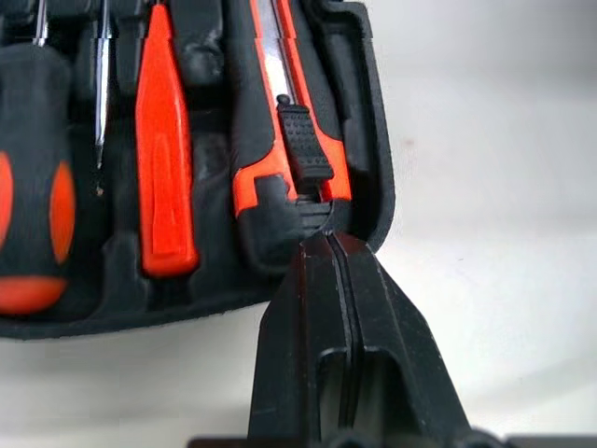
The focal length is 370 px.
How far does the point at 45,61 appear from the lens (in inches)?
4.88

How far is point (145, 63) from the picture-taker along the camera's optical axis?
0.432 ft

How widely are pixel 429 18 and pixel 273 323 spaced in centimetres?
16.5

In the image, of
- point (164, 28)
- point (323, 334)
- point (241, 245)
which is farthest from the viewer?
point (164, 28)

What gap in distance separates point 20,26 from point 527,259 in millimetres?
207

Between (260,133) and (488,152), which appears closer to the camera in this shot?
(260,133)

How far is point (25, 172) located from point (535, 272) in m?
0.18

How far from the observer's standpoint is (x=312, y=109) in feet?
0.40

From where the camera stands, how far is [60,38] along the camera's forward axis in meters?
0.14

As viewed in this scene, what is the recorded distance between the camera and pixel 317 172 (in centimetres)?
11.3

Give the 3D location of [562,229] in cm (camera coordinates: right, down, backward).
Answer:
(10.3, 0.1, -14.3)

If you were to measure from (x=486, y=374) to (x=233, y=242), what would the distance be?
97 millimetres

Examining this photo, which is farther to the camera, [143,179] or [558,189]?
[558,189]

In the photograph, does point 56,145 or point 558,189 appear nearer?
point 56,145

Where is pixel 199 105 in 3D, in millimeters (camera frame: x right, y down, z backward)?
(-37, -45, -139)

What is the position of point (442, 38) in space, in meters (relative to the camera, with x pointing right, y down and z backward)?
(0.065, -0.085, -0.165)

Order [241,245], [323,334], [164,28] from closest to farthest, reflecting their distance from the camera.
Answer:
[323,334], [241,245], [164,28]

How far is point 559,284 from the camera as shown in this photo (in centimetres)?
13.6

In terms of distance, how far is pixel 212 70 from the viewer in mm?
136

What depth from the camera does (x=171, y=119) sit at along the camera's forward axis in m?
0.12

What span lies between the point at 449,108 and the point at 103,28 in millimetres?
140

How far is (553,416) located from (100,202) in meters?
0.17

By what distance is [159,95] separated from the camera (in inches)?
5.02
